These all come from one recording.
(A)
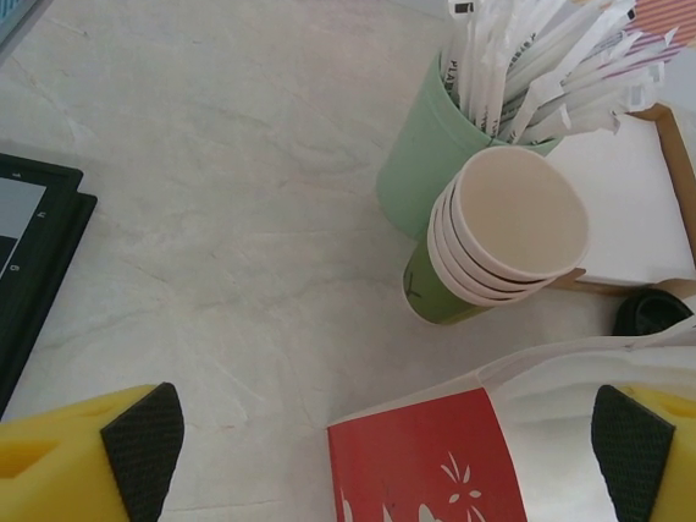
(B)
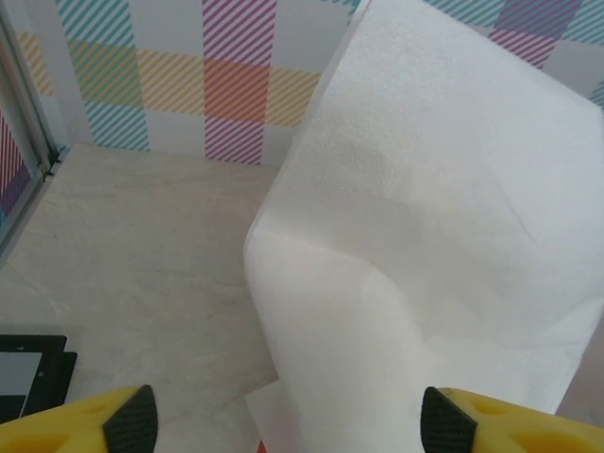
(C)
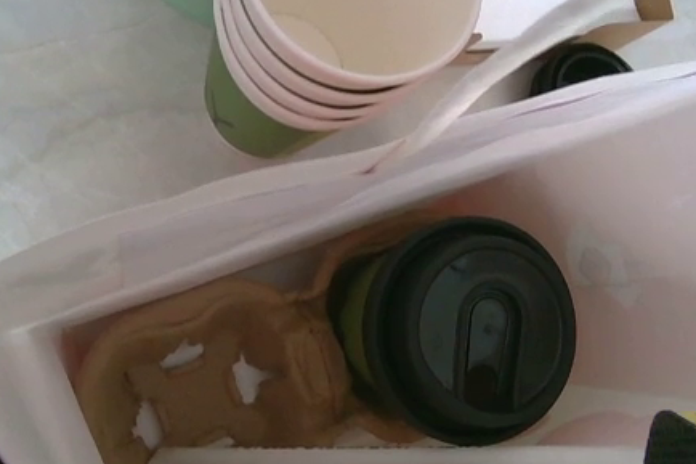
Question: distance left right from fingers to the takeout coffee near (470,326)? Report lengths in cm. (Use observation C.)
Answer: 5.0 cm right.

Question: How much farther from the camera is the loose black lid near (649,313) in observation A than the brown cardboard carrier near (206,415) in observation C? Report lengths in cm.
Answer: 15.9 cm.

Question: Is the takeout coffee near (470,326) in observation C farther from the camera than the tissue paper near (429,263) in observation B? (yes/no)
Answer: Yes.

